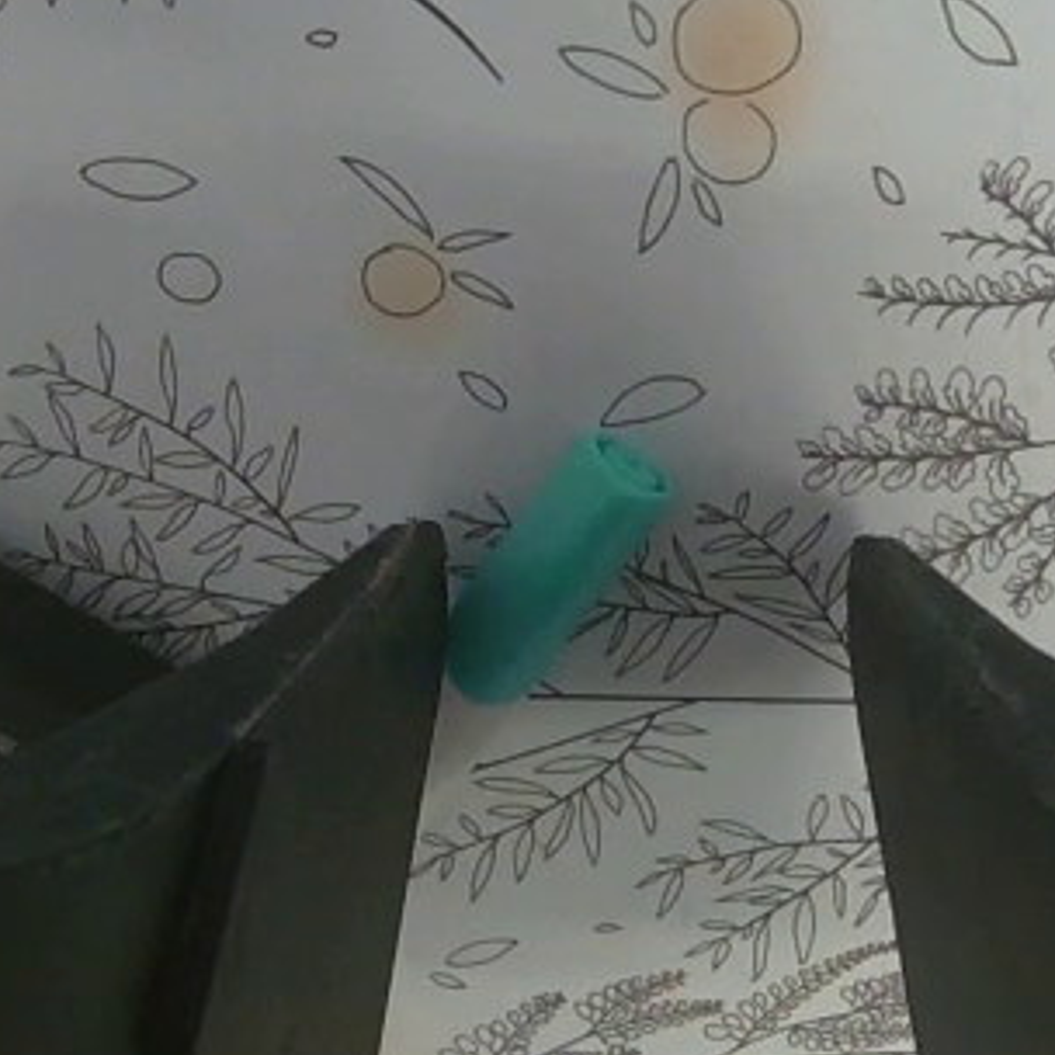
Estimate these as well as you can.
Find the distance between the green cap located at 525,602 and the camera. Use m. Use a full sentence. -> Along the camera's viewing axis, the green cap located at 525,602 is 0.146 metres out.
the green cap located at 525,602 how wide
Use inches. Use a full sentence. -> The real-world width of the green cap located at 525,602 is close to 0.5 inches.
